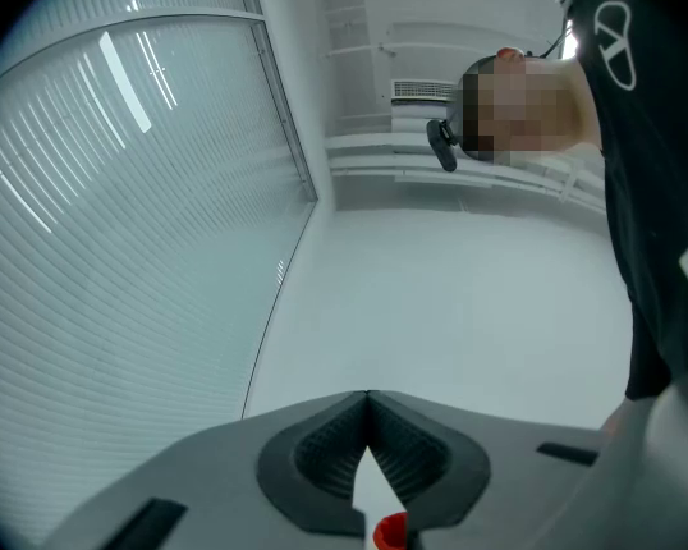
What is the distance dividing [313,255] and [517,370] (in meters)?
1.379

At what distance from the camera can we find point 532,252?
1.080 metres

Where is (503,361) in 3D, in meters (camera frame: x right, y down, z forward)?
(0.818, 0.437, 0.744)

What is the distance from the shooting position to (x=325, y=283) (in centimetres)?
124.8

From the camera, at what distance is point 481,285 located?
1.020 meters

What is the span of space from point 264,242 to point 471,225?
1.464m

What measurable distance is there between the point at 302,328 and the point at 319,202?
85.1cm

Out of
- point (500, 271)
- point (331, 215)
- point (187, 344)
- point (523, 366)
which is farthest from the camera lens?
point (331, 215)

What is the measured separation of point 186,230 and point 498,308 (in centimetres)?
144.8

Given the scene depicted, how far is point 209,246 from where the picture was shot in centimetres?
54.9

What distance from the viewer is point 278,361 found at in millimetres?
855

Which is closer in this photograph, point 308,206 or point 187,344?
point 187,344

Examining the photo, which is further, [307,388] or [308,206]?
[308,206]

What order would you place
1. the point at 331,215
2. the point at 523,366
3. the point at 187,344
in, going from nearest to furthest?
the point at 187,344 < the point at 523,366 < the point at 331,215

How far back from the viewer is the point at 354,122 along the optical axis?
5.001 feet

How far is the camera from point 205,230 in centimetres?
53.2

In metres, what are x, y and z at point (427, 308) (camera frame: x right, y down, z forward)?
(0.470, 0.188, 1.008)

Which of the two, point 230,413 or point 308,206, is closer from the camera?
point 230,413

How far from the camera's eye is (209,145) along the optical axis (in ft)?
1.634

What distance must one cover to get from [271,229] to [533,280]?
5.336 feet

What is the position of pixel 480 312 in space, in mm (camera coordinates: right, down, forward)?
(772, 206, 926)

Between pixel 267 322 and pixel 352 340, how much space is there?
0.442m

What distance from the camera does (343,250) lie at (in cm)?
139.6
